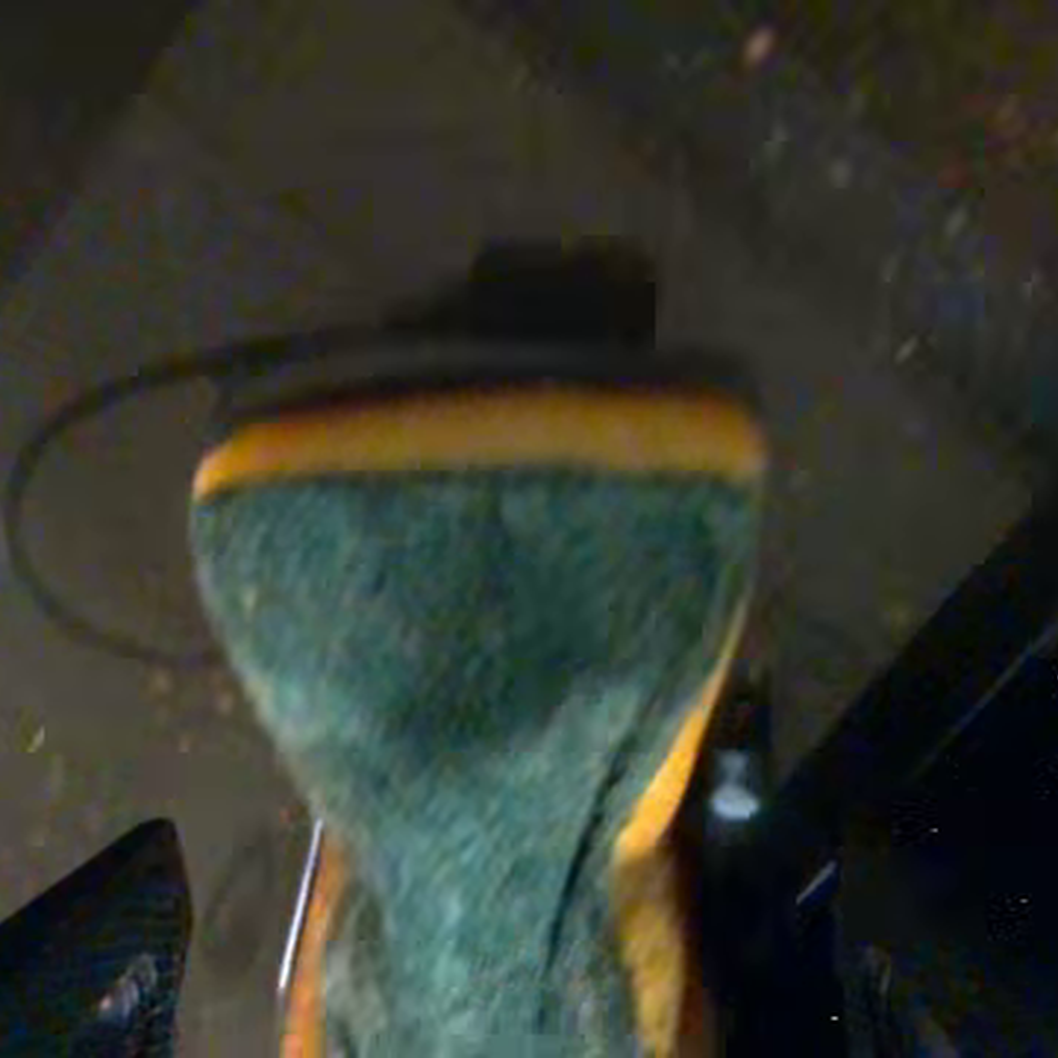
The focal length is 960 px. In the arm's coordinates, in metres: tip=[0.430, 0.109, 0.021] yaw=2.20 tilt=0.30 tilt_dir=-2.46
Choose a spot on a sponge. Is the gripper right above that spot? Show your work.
Sponge: at (468, 706)
Spot straight below the gripper: (508, 868)
Offset right in the image ≈ -0.004 m
Offset up in the image ≈ 0.019 m
Image right, in the arm's axes = (cos(yaw), sin(yaw)) = (cos(2.20), sin(2.20)) = (-0.589, 0.808)
Image up, in the arm's axes = (-sin(yaw), cos(yaw)) = (-0.808, -0.589)
Move = offset right × image right + offset up × image up = -0.004 × (-0.589, 0.808) + 0.019 × (-0.808, -0.589) = (-0.013, -0.014) m
New position = tip + move = (0.430, 0.109) + (-0.013, -0.014) = (0.417, 0.095) m
Distance to move = √((-0.013)² + (-0.014)²) = 0.019 m
Lined up (within 0.02 m)? 0.019 < 0.02, so yes
